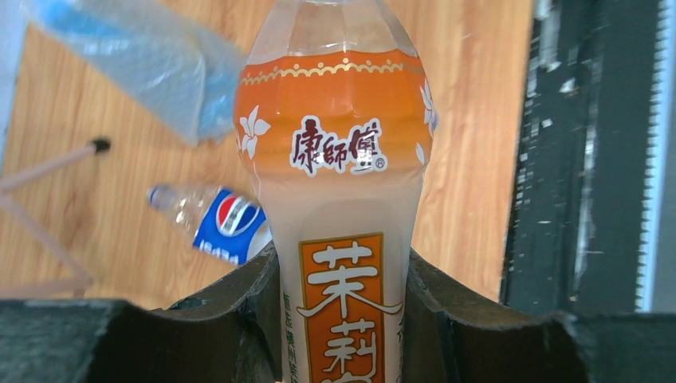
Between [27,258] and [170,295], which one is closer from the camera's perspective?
[170,295]

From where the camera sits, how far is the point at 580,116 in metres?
0.356

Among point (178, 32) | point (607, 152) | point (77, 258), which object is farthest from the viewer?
point (77, 258)

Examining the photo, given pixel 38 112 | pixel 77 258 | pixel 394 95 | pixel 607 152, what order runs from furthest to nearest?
pixel 38 112
pixel 77 258
pixel 607 152
pixel 394 95

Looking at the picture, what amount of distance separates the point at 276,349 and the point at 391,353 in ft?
0.111

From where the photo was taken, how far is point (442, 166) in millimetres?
383

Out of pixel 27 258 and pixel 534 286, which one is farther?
pixel 27 258

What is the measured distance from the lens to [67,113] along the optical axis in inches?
19.35

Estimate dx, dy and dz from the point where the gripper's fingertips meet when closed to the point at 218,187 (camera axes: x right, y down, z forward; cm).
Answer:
(-15.4, -2.7, 27.6)

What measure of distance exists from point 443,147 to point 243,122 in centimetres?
33.1

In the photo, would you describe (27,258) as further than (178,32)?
Yes

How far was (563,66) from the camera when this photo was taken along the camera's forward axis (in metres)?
0.364

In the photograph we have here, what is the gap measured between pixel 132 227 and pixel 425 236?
380 mm

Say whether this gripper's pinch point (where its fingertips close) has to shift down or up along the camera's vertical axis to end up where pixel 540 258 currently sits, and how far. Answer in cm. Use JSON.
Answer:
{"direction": "down", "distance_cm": 4.8}

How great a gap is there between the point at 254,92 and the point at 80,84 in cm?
56.1

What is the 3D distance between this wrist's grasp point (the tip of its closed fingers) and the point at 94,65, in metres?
0.283

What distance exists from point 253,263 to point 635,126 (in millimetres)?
413

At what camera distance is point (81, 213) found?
0.475 metres

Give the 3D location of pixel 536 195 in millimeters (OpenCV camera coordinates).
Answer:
(203, 1, 361)

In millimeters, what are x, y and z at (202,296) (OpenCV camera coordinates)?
(-32, 23, 79)

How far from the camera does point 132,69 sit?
30.0cm

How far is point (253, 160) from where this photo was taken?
0.270 ft

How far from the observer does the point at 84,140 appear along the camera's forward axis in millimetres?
482

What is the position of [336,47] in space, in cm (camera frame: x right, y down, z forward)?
(-0.2, -3.3, 7.8)

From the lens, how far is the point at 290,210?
0.271 ft

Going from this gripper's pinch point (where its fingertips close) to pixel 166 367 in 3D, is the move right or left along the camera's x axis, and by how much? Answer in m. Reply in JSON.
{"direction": "left", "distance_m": 0.019}
